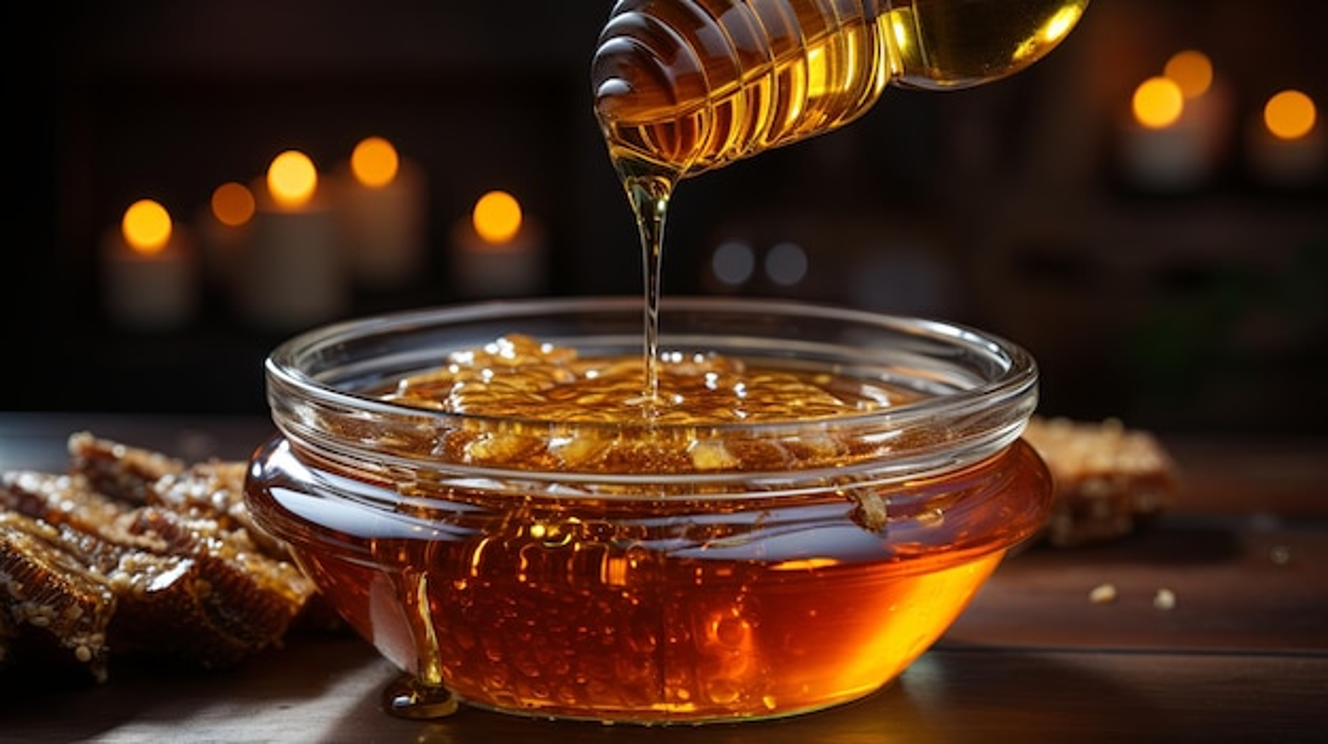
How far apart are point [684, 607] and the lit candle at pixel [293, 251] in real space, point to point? 0.92 metres.
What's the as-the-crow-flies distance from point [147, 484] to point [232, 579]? 0.11 metres.
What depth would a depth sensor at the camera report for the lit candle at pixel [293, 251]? 1.77 metres.
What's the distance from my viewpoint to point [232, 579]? 0.95 metres.
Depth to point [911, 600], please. 0.92 metres.
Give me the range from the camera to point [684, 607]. 0.89 metres.
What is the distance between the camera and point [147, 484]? 1.05 metres.
